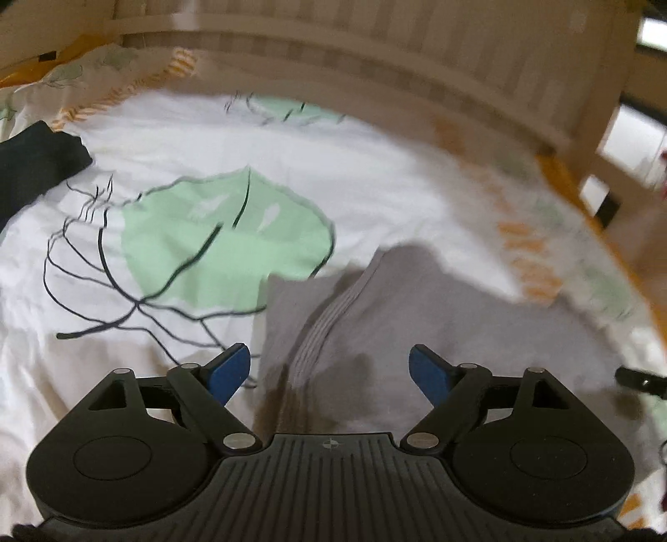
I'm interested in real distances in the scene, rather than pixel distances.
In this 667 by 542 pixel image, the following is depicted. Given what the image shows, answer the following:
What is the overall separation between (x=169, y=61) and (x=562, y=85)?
54.01 inches

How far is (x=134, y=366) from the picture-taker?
160mm

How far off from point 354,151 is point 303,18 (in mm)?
682

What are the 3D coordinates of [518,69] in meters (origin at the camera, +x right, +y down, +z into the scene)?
(0.661, -0.735, 0.747)

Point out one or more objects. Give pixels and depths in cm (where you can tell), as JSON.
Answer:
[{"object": "bed", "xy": [375, 175], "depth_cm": 45.4}, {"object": "dark garment", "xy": [37, 163]}, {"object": "grey sweater", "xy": [417, 333]}]

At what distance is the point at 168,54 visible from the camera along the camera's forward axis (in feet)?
2.260

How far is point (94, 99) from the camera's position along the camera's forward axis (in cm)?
45.4

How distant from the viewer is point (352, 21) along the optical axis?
0.730 m

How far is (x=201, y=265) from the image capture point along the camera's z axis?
0.782ft

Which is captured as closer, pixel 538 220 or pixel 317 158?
pixel 317 158

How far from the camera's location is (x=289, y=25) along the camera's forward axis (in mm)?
723

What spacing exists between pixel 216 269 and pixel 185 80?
0.784 meters

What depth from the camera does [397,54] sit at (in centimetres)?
77.3

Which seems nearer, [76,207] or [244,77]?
[76,207]

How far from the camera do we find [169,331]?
0.614ft

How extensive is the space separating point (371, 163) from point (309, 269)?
28.1 centimetres

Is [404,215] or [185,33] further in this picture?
[185,33]

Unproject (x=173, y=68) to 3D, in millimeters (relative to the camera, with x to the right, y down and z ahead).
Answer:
(-475, -641, 694)
